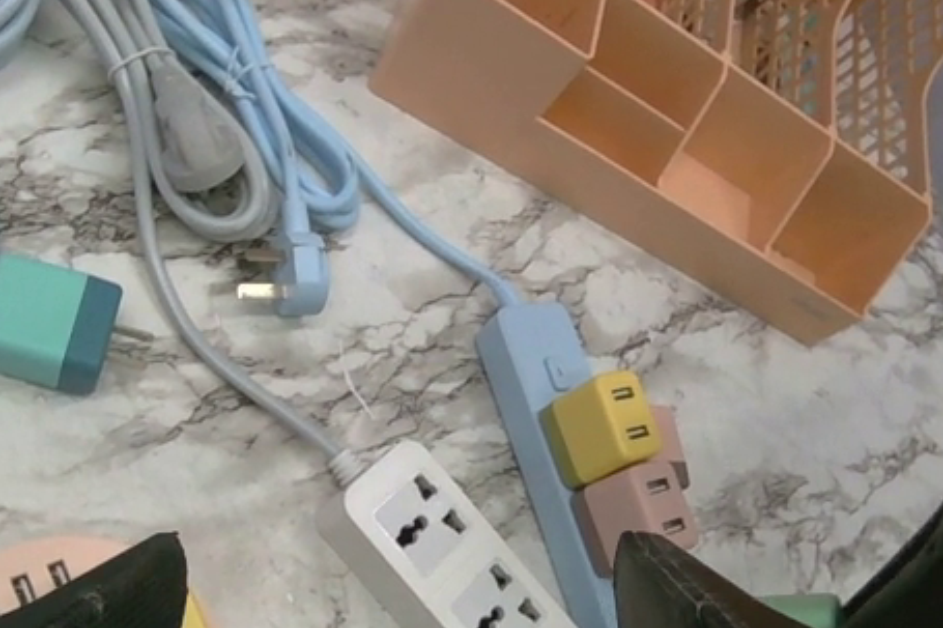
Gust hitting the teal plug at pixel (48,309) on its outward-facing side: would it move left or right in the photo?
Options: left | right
right
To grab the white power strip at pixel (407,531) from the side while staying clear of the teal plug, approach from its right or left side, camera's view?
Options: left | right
right
